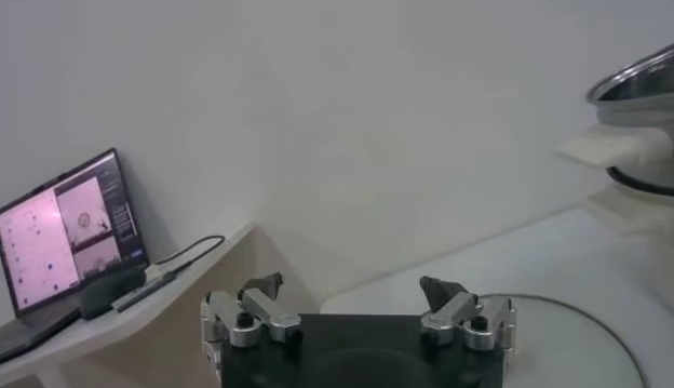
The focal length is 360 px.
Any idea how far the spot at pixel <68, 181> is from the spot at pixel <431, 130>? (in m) About 0.748 meters.
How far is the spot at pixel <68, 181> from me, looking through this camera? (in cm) About 74.8 centimeters.
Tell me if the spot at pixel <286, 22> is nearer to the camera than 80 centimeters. Yes
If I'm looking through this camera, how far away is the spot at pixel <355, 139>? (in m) The spot at pixel <355, 139> sits about 0.633 meters away.
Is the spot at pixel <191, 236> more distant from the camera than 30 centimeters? Yes
